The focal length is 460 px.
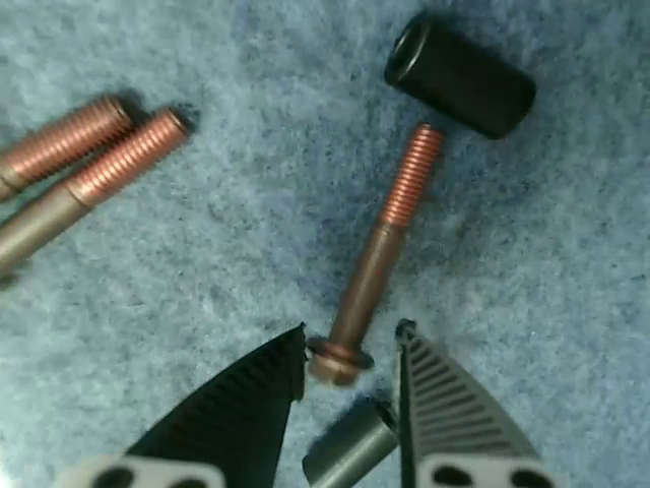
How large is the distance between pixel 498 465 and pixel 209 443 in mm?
48

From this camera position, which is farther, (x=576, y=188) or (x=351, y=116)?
(x=576, y=188)

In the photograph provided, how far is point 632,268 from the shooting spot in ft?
0.538

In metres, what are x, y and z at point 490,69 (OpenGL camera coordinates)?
(0.038, 0.040, -0.105)

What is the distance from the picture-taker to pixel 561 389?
18.7 cm

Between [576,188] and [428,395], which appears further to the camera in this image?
[576,188]

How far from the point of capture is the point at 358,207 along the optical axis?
0.425 ft

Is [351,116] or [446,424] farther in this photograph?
[351,116]

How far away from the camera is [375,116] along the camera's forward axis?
0.118m

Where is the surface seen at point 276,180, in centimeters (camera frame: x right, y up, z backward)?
(-1.3, 1.7, -12.1)

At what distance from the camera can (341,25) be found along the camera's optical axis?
107 millimetres

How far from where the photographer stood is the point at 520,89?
0.108 m

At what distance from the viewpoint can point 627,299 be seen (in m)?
0.171

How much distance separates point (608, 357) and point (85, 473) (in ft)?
0.622

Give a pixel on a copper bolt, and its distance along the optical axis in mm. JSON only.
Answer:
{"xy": [377, 267], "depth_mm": 125}

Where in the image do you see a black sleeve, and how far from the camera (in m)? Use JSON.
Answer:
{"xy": [461, 73], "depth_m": 0.104}

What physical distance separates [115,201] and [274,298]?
5.1 centimetres

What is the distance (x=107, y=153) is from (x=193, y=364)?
70 mm

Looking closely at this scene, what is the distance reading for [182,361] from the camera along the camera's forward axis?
141 millimetres

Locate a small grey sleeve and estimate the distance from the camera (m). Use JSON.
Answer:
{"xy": [351, 459], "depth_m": 0.155}
